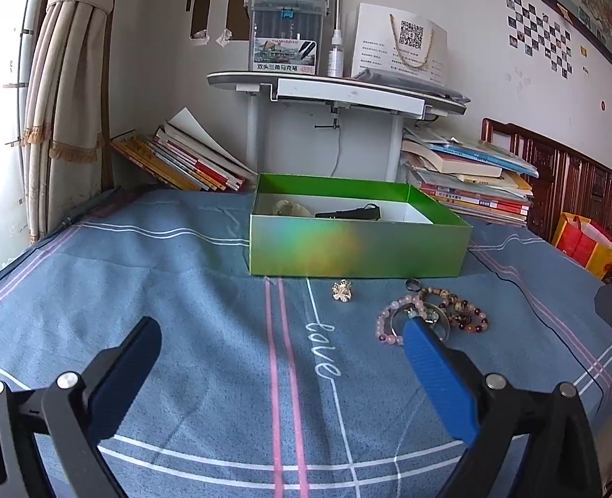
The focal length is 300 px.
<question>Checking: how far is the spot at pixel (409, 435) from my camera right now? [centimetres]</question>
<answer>16.8 centimetres</answer>
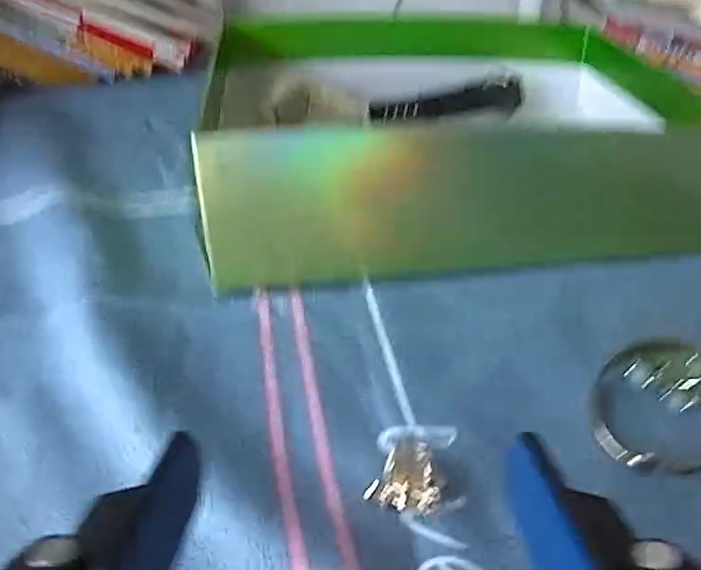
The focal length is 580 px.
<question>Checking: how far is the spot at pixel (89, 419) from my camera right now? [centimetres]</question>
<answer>19.1 centimetres</answer>
